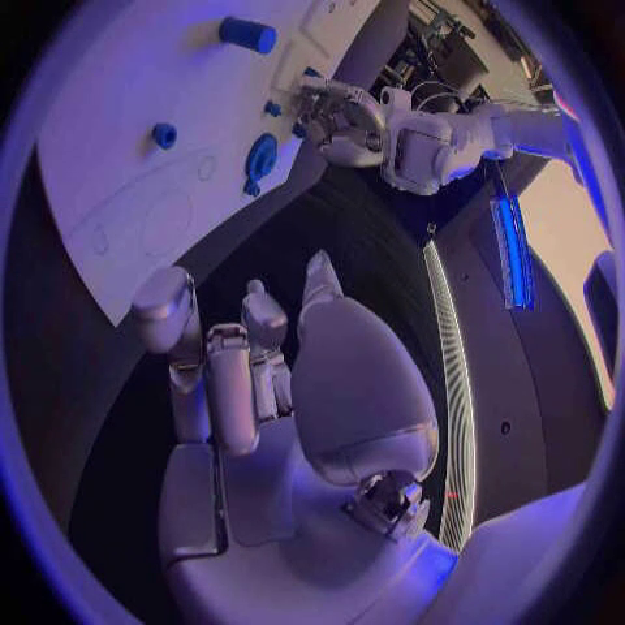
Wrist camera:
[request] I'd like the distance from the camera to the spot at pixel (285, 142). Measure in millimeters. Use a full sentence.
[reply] The z-distance from the camera to the spot at pixel (285, 142) is 255 millimeters.
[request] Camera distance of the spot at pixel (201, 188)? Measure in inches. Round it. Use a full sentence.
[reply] From the viewpoint of this photo, the spot at pixel (201, 188) is 6 inches away.
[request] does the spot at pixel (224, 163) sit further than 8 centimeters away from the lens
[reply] yes
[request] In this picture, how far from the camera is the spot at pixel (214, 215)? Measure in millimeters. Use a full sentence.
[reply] The spot at pixel (214, 215) is at a depth of 211 millimeters.
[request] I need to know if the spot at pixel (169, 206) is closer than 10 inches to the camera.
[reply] yes
